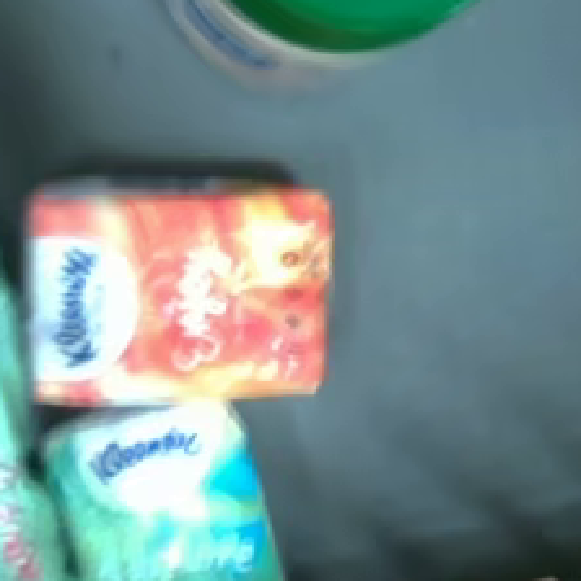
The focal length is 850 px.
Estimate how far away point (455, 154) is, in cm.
23.9
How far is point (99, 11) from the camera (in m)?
0.22
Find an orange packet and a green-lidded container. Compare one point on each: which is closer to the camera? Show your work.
Orange packet: at (177, 278), depth ≈ 21.3 cm
Green-lidded container: at (294, 11), depth ≈ 14.6 cm
Comparison: 14.6 < 21.3
Closer to the camera: green-lidded container
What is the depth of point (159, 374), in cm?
21.8
